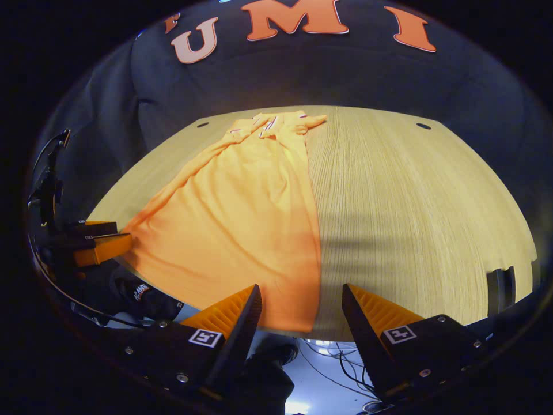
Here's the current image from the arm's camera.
### What's the distance to the point at <239, 150> from the camera position?
(1) 0.368m
(2) 0.196m
(3) 0.105m
1

### Quick one: depth of the point at <173, 109>?
(1) 0.680m
(2) 1.062m
1

### Which is the more distant of the point at <379, 285> and the point at <156, 114>?
(1) the point at <379, 285>
(2) the point at <156, 114>
2

